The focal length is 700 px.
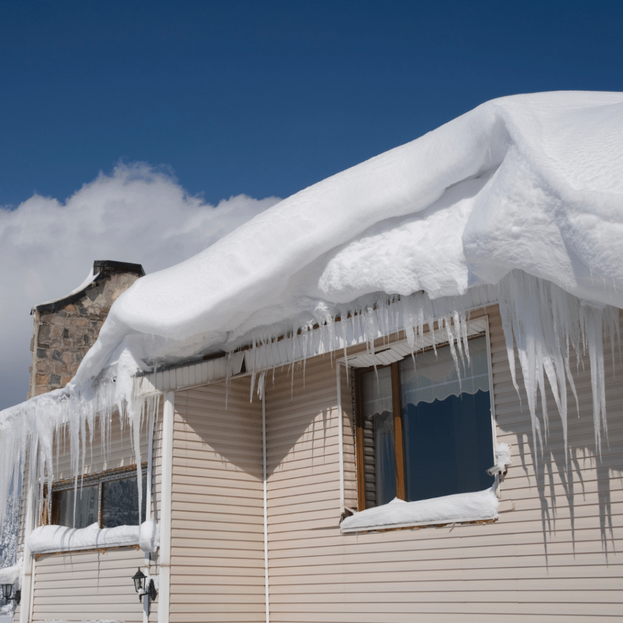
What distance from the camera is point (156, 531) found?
661cm

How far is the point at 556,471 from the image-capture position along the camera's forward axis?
17.1ft

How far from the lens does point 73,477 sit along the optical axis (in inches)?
330

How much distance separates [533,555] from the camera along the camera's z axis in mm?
5223

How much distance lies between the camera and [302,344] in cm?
650

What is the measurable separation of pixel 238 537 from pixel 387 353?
2.41 m

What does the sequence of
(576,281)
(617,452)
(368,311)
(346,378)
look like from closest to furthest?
(576,281) < (617,452) < (368,311) < (346,378)

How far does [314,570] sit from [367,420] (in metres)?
1.50

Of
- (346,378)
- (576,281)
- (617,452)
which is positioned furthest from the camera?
(346,378)

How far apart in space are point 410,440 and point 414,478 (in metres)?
0.34

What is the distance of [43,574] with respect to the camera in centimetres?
827

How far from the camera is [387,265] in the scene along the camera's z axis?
17.9ft

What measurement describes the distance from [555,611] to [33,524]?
6405mm

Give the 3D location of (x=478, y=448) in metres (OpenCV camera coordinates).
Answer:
(1.40, 1.15, 5.88)

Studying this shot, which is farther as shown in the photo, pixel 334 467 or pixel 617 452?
pixel 334 467

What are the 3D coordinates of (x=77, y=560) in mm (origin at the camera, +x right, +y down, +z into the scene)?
(-2608, 2778, 7820)

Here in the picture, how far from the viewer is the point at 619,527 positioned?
4.85 meters

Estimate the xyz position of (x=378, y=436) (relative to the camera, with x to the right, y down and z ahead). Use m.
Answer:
(0.64, 1.20, 6.73)

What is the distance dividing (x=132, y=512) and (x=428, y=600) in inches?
129

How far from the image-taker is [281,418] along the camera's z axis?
7.39m

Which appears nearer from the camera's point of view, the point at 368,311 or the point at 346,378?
the point at 368,311

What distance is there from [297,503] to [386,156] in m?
3.48

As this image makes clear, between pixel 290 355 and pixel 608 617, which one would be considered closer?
pixel 608 617
